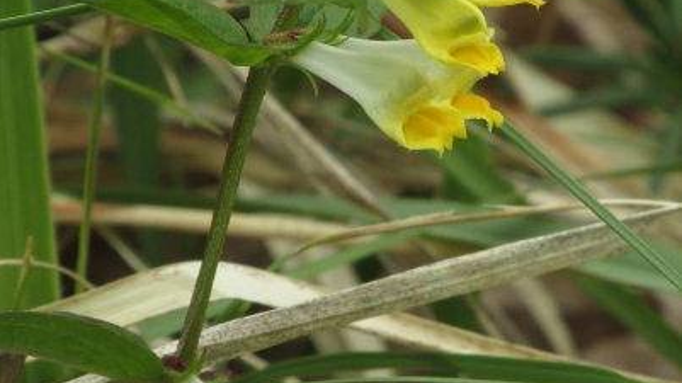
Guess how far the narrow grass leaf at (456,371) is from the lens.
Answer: 7 in
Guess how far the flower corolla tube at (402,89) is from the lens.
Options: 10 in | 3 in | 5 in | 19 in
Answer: 5 in
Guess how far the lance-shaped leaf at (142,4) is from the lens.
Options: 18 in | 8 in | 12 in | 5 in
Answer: 5 in
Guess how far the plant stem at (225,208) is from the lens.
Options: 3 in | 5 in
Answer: 5 in
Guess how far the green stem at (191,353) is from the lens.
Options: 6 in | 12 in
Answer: 6 in
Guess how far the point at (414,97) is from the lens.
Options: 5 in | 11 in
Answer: 5 in
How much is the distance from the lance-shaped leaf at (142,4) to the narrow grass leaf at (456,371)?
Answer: 2 in
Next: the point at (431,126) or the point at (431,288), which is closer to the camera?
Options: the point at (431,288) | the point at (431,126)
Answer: the point at (431,126)
